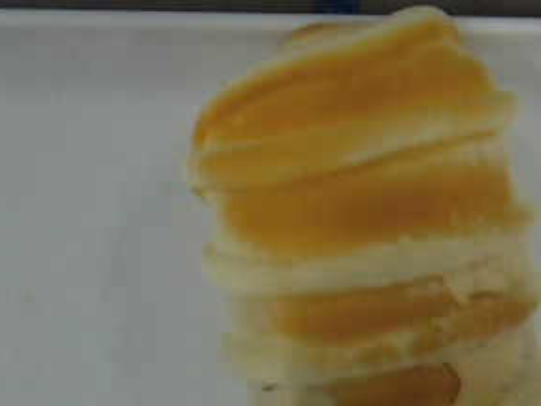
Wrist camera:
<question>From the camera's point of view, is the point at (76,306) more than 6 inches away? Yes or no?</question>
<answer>yes</answer>
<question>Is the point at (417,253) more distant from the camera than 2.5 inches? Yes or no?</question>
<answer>yes</answer>
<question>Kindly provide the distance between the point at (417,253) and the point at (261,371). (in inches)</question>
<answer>1.5 inches</answer>
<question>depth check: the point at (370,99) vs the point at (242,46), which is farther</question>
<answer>the point at (242,46)</answer>
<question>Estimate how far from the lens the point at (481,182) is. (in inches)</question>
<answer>6.3 inches</answer>
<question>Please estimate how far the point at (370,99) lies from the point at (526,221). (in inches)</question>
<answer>1.5 inches</answer>
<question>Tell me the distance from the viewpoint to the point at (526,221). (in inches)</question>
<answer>6.5 inches</answer>
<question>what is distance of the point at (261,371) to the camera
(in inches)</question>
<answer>6.6 inches</answer>
